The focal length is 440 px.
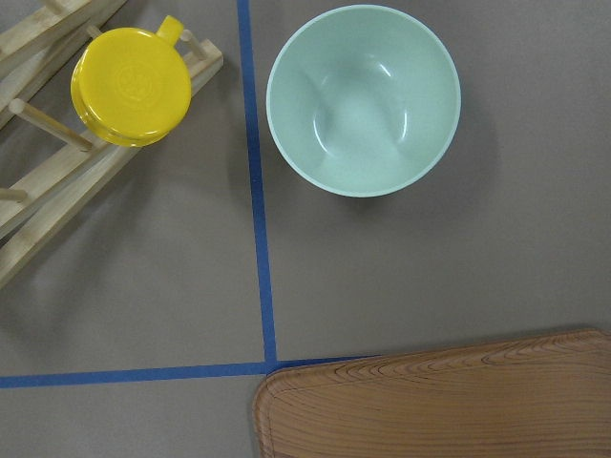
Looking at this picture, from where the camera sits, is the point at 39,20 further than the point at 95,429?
No

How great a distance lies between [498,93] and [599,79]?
0.260ft

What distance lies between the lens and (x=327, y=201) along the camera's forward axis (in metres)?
0.362

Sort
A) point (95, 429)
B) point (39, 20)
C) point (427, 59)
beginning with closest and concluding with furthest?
point (427, 59) → point (39, 20) → point (95, 429)

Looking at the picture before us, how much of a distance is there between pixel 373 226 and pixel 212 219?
0.435ft

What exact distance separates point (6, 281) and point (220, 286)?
0.594 feet

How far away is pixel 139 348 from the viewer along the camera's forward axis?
0.370 m

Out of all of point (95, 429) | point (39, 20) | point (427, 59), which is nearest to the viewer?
point (427, 59)

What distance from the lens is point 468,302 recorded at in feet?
1.159

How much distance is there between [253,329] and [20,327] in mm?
200

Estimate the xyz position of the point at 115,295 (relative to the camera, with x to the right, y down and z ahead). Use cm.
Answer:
(-16.0, 5.3, 37.2)

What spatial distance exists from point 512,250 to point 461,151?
8.8cm

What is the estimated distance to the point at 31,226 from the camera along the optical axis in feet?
1.187

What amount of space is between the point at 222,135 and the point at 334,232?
4.80 inches

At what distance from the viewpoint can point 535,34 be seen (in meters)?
0.353

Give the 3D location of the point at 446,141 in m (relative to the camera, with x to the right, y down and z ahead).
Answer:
(0.095, -0.061, 0.300)

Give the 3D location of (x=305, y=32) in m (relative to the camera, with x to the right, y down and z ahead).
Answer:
(0.000, -0.139, 0.311)

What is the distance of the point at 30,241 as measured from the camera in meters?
0.361

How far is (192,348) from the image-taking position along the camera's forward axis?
1.204 ft

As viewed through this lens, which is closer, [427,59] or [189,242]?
[427,59]

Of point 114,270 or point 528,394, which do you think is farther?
point 114,270

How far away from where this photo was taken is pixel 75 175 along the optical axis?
1.072 feet

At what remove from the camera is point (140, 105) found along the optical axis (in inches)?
10.79
